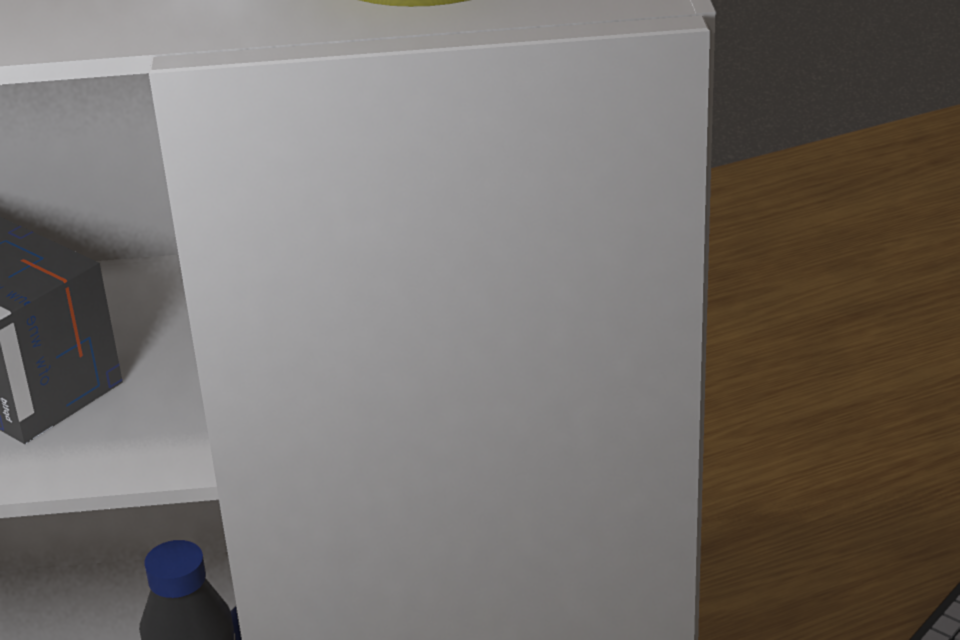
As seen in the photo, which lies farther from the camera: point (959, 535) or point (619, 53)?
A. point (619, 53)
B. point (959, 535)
B
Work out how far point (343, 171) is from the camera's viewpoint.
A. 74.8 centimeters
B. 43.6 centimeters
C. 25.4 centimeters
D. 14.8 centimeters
A
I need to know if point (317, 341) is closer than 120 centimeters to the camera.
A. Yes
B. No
A
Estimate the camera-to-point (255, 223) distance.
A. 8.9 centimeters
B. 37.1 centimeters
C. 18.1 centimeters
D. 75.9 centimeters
D
